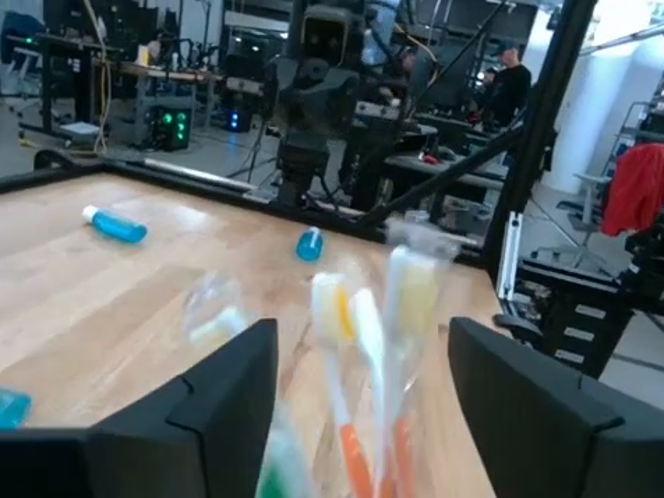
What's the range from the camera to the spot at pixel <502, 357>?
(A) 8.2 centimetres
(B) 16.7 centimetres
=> (A)
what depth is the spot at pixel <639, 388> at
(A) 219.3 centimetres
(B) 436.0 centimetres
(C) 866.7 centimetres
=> (A)
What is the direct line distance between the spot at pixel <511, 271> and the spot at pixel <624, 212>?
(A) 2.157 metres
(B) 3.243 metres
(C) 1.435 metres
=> (B)
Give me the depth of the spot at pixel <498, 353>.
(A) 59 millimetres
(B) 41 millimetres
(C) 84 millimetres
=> (C)
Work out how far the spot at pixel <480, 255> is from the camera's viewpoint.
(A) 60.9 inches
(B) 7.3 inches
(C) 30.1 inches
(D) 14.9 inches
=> (C)
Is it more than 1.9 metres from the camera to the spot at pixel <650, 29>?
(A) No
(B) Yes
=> (B)
